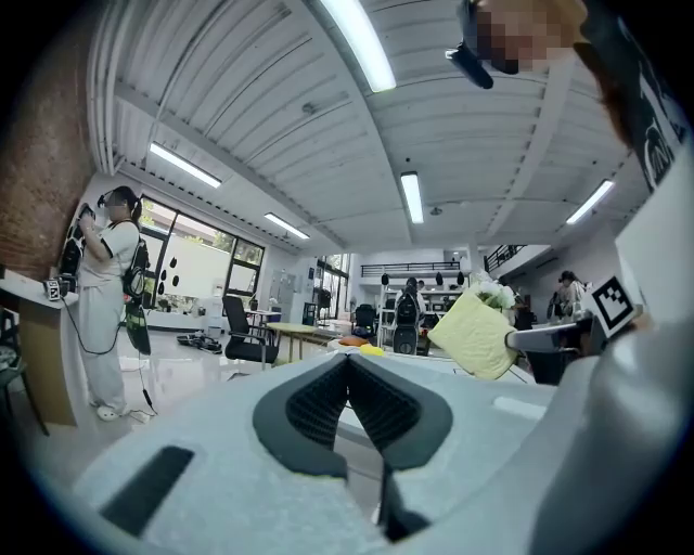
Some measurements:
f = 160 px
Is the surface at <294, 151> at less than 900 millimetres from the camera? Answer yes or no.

no

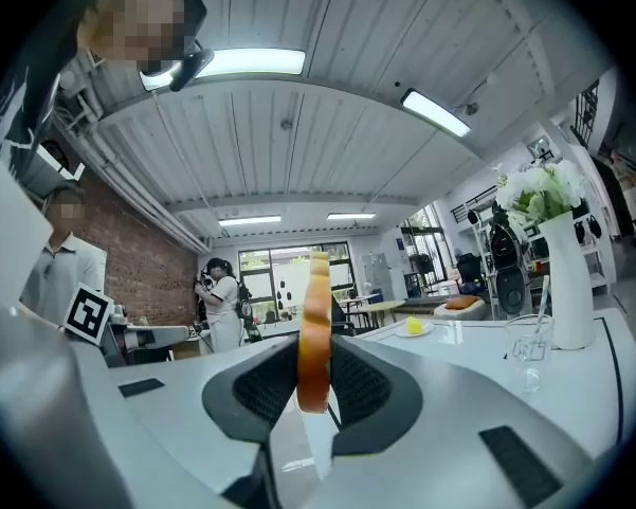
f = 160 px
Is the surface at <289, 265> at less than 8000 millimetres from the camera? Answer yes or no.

yes

